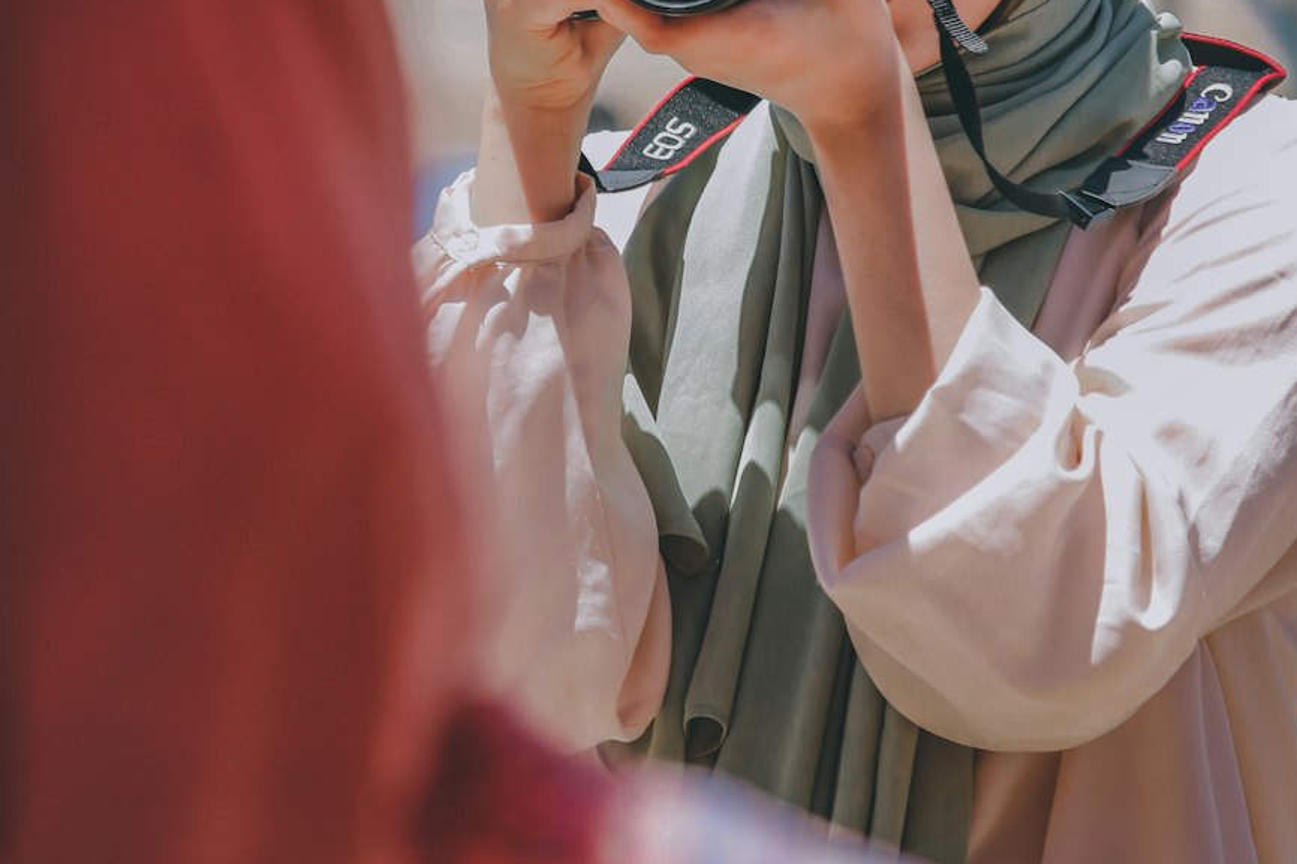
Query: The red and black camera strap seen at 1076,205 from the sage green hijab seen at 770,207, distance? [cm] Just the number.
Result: 19.2
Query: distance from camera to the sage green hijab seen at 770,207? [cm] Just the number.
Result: 197.4
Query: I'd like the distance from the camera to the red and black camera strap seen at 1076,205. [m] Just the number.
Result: 1.844
